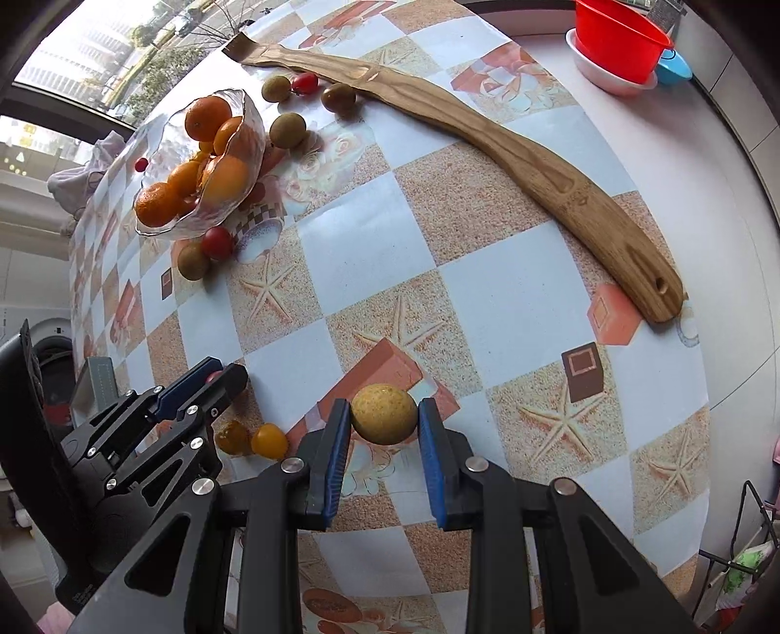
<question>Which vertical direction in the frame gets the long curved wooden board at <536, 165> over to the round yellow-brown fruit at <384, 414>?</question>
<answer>down</answer>
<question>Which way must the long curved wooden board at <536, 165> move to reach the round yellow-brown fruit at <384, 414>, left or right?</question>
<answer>left</answer>
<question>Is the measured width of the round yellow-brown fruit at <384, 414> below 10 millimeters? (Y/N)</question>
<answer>N</answer>
